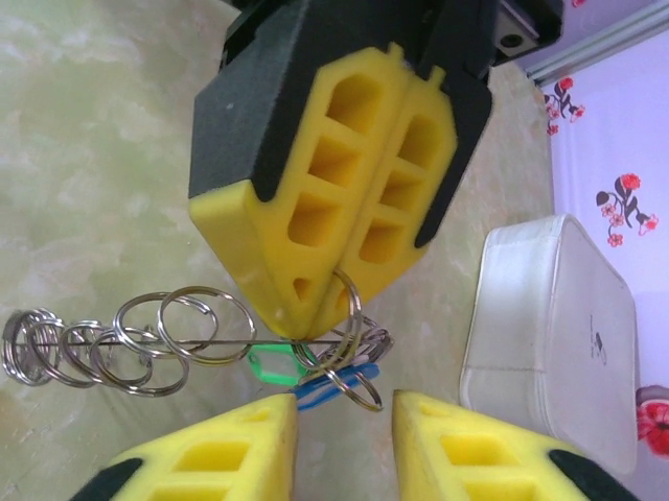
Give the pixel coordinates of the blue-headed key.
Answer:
(366, 371)

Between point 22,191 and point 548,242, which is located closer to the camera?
point 22,191

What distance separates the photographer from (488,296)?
46.2cm

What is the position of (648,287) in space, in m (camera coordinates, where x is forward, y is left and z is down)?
(0.559, -0.432, 0.051)

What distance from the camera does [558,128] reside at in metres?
0.734

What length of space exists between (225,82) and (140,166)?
199 mm

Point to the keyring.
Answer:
[115,343]

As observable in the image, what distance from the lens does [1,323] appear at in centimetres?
20.4

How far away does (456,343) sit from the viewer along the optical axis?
1.446 feet

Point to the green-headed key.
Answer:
(274, 366)

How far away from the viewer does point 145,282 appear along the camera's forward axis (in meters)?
0.251

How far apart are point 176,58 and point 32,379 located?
0.733ft

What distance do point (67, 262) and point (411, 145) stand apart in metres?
0.215

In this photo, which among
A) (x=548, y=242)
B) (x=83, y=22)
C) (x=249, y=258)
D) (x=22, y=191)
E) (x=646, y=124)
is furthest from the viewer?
(x=646, y=124)

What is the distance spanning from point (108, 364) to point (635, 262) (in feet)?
2.171

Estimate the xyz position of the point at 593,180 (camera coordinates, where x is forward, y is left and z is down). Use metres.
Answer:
(0.661, -0.419, -0.117)

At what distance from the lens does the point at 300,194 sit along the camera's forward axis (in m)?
0.080

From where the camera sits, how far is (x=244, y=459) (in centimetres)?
6.5

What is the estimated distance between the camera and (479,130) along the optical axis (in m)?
0.100

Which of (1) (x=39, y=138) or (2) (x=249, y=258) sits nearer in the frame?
(2) (x=249, y=258)
